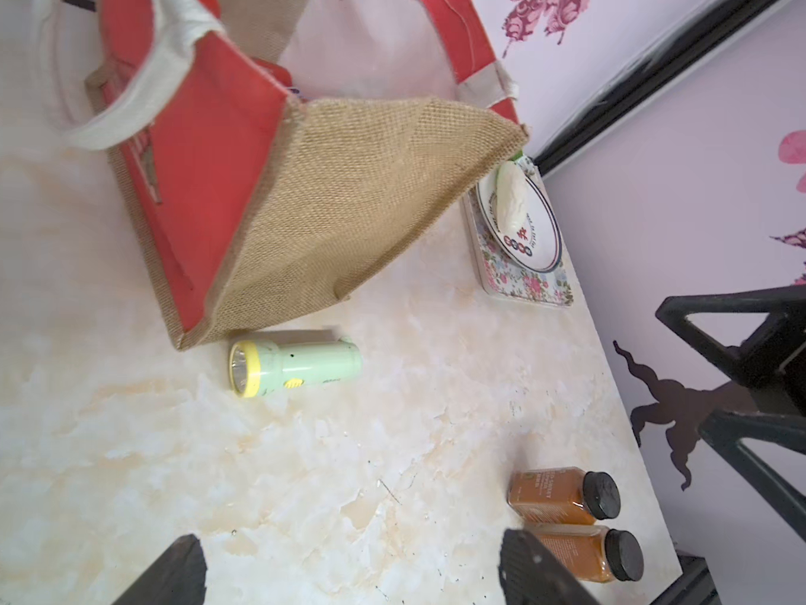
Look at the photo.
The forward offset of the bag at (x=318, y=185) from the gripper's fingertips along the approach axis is 0.157 meters.
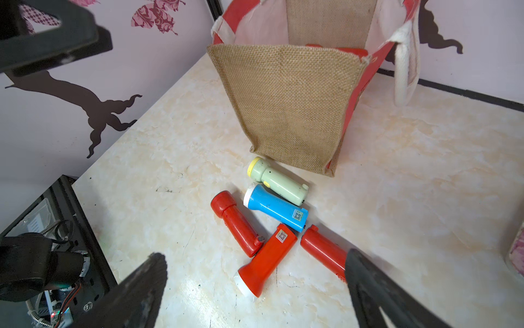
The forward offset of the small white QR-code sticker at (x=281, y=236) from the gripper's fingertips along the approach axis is 0.161 meters.
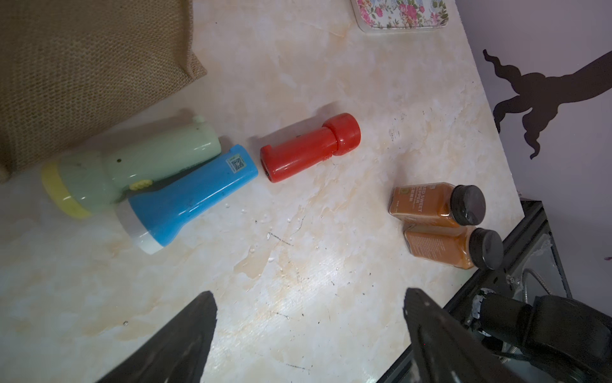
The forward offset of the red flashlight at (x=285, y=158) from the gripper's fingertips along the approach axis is 0.154 meters.
